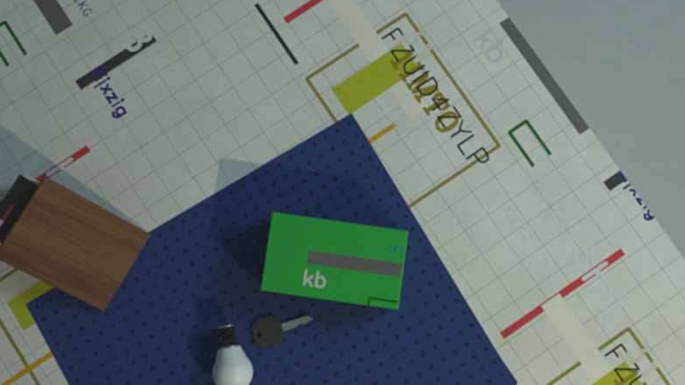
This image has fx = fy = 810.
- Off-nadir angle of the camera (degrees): 6 degrees
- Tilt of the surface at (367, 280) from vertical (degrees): 90 degrees
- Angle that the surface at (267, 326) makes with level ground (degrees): 0 degrees
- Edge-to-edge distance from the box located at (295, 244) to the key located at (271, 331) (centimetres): 1.6 cm
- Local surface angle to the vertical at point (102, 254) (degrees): 60 degrees
